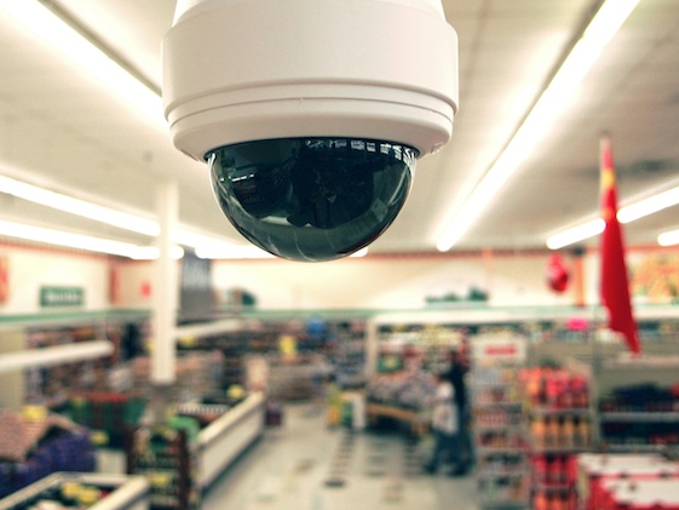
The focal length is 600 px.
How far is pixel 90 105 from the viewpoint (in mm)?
5075

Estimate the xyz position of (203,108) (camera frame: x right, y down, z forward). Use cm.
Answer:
(-13, -14, 57)

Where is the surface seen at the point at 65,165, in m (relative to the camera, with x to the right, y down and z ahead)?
(-3.34, -1.09, 7.17)

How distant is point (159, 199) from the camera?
24.7 feet

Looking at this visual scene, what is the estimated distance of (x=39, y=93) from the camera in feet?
15.6

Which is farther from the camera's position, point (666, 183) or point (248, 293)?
point (248, 293)

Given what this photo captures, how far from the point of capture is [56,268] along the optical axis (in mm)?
13899

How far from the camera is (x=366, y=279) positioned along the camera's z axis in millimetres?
16650

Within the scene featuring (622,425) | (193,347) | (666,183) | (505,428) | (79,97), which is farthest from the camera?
(193,347)

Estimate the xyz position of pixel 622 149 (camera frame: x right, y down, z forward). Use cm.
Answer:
(324, -121, 708)

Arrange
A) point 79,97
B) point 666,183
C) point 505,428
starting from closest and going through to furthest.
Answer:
1. point 79,97
2. point 505,428
3. point 666,183

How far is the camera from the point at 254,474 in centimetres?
852

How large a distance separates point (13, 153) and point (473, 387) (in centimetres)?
619

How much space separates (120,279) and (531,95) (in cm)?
1427

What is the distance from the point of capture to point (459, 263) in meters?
16.9

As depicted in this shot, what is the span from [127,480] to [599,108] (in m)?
5.55

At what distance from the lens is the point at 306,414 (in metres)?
13.4

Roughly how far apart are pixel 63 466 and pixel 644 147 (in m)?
7.62

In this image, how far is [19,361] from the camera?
5.34 m

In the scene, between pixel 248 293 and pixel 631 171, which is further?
pixel 248 293

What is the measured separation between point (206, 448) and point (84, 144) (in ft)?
13.3

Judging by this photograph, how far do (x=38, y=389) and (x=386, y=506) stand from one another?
865 centimetres

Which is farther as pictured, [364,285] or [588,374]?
[364,285]
